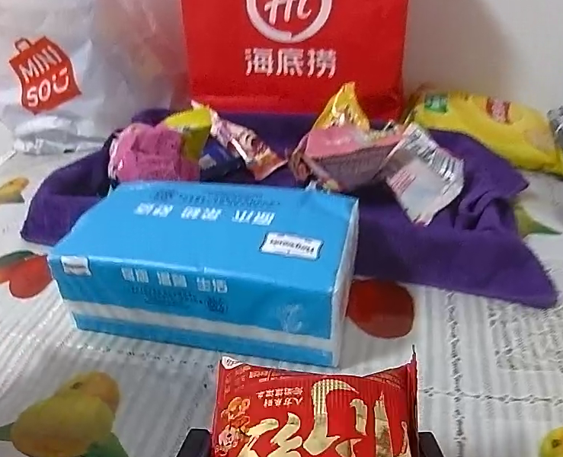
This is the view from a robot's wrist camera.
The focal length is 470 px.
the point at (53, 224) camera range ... 336 millimeters.
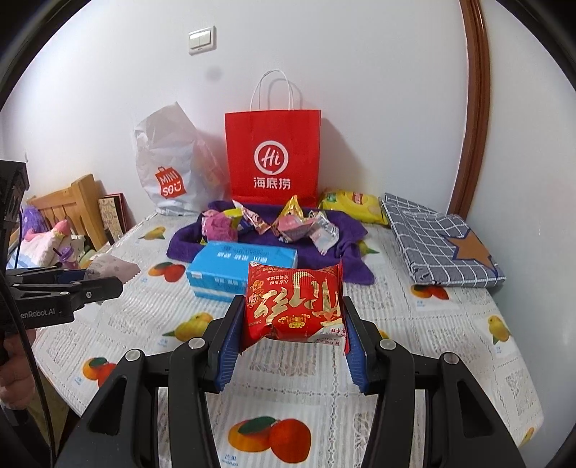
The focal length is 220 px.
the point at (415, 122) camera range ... 478 millimeters.
